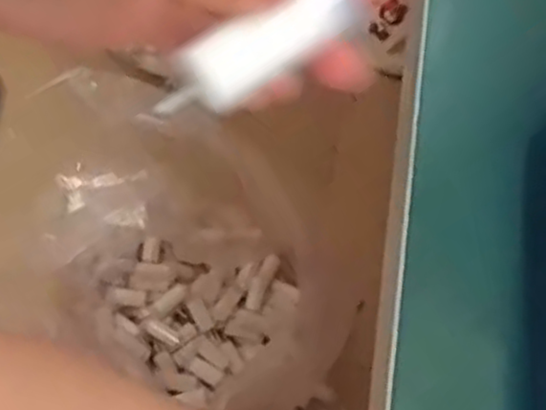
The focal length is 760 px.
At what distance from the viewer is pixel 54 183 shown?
0.691 metres

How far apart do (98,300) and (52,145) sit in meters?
0.299

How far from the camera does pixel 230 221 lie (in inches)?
38.62

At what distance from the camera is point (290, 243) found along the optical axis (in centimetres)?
96.1

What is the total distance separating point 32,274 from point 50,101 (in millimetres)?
177

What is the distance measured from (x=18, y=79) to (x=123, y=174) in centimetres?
13.5

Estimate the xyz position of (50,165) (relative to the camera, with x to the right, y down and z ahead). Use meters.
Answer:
(-0.204, -0.036, 0.679)

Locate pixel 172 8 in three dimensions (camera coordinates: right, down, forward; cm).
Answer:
(-3.2, -6.1, 24.0)

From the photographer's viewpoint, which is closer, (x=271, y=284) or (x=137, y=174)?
(x=137, y=174)

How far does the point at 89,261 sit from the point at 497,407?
70.2cm

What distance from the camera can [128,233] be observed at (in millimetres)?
901

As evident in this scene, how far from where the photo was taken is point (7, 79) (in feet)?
2.096

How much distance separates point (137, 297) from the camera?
918mm

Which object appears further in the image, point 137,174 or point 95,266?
point 95,266

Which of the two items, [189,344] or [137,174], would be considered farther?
[189,344]

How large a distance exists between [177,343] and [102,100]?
0.371 m

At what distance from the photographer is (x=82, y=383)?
37.0cm

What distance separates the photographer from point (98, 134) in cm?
67.3

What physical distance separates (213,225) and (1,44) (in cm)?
41.1

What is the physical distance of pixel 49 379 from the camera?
1.226 feet

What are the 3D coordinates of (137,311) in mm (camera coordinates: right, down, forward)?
(-169, 132, 919)
